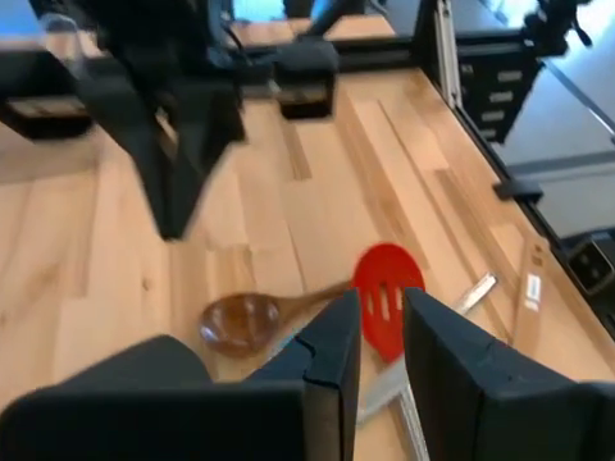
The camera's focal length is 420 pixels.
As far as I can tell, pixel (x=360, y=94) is 617 millimetres from the camera.
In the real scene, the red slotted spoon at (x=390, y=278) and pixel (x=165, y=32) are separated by 260 millimetres, point to point.
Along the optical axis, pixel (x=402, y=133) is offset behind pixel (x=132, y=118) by 343 millimetres.
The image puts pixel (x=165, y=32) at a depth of 218 millimetres.
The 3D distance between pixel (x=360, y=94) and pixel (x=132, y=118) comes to 458 millimetres.
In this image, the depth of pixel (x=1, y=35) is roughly 692 millimetres.
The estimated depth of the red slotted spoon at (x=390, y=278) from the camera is 376 millimetres.
